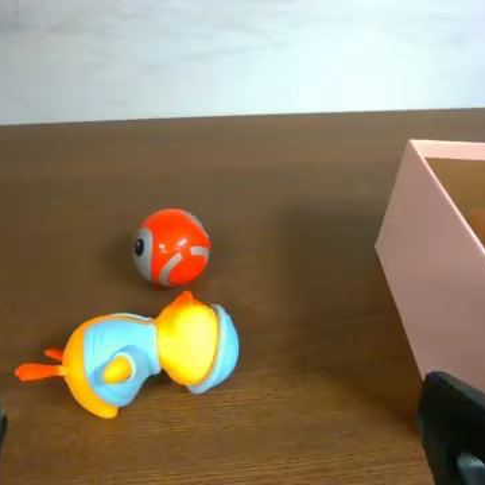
In gripper-forward terms, how far away is the red ball at pixel <173, 240> from the tips? No need to be exact.
=> 8 inches.
How far to the side of the end effector does the orange-and-blue duck toy at pixel <124, 345> lie? No need to be exact.
=> Left: 2 inches.
left shift needed to align gripper with the red ball at pixel <173, 240>? (yes/no)
=> Yes.
Determine the axial distance between the fingertips and the orange-and-blue duck toy at pixel <124, 345>. No need to be exact.
=> 5 inches.
